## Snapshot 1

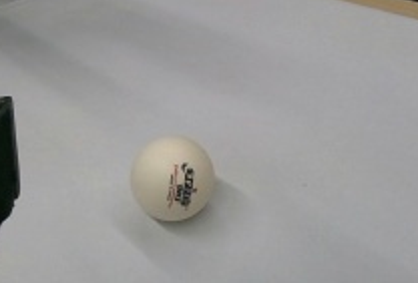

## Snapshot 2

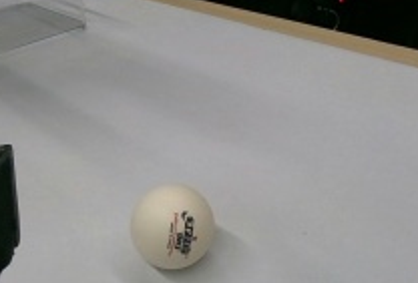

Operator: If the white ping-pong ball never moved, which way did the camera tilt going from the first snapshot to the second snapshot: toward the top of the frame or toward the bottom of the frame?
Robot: Toward the top of the frame
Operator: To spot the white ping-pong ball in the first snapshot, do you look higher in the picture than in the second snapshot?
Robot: Yes
